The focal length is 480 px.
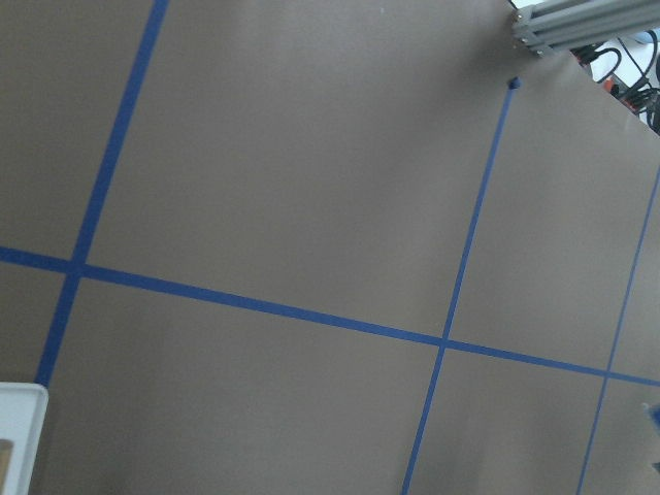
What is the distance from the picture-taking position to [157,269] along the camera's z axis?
1.261ft

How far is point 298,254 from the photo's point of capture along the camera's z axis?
0.45 metres

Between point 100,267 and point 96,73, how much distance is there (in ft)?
0.47

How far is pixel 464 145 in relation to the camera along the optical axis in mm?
550

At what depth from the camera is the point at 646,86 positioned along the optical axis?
0.86 m

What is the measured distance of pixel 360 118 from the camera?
47.1 cm

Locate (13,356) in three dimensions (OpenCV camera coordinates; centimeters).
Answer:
(-22.4, 7.5, 33.8)

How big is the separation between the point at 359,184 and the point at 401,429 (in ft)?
0.93

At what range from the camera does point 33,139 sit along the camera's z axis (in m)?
0.33

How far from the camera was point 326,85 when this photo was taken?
1.464 ft

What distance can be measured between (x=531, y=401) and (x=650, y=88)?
0.58 metres

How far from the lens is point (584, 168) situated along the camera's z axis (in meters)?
0.68

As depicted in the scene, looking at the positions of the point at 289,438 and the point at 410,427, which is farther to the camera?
the point at 410,427

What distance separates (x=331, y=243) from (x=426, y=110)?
7.14 inches

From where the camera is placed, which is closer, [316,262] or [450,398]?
[316,262]

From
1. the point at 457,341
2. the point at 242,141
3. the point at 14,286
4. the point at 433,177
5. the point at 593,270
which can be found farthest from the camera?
the point at 593,270

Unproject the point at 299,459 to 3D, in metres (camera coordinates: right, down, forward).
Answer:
(-0.031, 0.207, 0.476)

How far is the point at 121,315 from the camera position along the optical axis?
1.226 ft

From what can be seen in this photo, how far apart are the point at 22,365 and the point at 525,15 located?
0.60m

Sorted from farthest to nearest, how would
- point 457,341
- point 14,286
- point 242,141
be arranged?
point 457,341 → point 242,141 → point 14,286

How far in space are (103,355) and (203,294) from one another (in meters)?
0.09

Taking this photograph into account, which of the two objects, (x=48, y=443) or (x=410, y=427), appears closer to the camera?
(x=48, y=443)

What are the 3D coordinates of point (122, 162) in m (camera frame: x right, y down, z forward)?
(-0.157, -0.066, 0.362)
